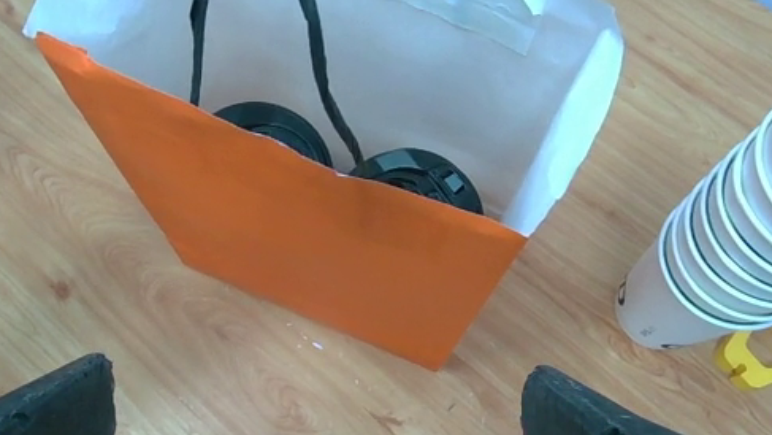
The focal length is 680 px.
Along where the gripper points, the separation between its tips and the bag at (474,53) is 8.8 in.
The lateral move that lines the hand up with the bag at (474,53) is 2.8 in to the right.
